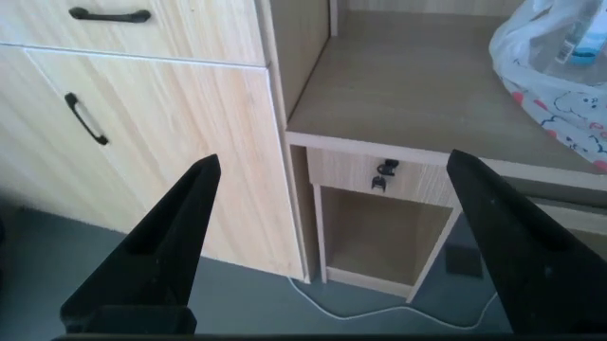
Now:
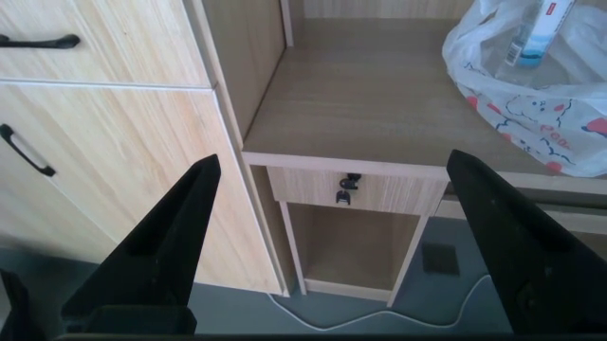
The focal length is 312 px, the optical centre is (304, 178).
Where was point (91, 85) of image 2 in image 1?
[154, 59]
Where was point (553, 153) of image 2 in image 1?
[602, 151]
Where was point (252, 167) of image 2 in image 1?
[292, 147]
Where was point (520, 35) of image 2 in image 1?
[574, 32]
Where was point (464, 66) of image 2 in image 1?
[511, 62]
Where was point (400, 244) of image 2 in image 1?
[426, 240]
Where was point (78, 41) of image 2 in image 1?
[149, 16]
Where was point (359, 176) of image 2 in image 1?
[397, 163]
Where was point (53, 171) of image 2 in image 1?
[106, 141]
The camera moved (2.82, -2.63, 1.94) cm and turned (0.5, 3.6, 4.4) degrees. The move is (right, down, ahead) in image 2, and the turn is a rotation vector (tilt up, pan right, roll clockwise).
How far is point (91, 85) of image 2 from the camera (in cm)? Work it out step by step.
Same point in image 1: (154, 59)
Lens distortion: small
Corrected for the turn = (154, 59) rotated by (-0.5, -3.6, -4.4) degrees = (121, 71)
Shift in x = 121 - 91 = 30 px
Pixels from centre = 121 - 304 = -183 px
Depth = (focal length × move right - pixels from centre × move ahead) / shift = (312 × 2.82 - (-183) × 1.94) / 30 = (879.84 - (-355.02)) / 30 = 1234.86 / 30 = 41.2 cm
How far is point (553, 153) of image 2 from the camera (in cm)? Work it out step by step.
Same point in image 1: (602, 151)
Lens distortion: small
Corrected for the turn = (602, 151) rotated by (-0.5, -3.6, -4.4) degrees = (564, 134)
Shift in y = 134 - 153 = -19 px
Pixels from centre = 134 - 178 = -44 px
Depth = (focal length × move down - pixels from centre × move ahead) / shift = (312 × (-2.63) - (-44) × 1.94) / (-19) = (-820.56 - (-85.36)) / (-19) = -735.2 / (-19) = 38.7 cm
